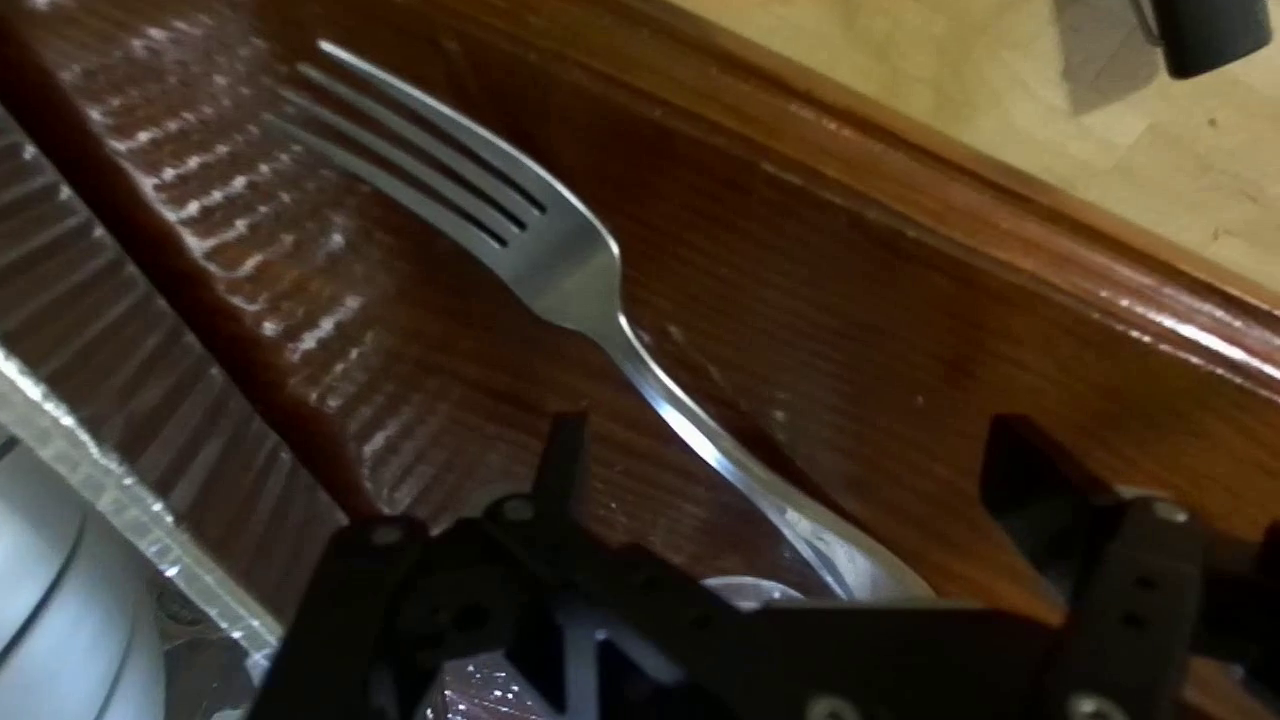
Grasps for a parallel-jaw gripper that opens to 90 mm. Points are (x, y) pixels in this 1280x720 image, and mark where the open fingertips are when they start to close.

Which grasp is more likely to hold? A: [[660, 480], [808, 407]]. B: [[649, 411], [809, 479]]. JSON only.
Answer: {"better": "A", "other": "slips"}

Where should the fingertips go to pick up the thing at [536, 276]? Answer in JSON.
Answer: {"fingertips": [[634, 422], [720, 361]]}

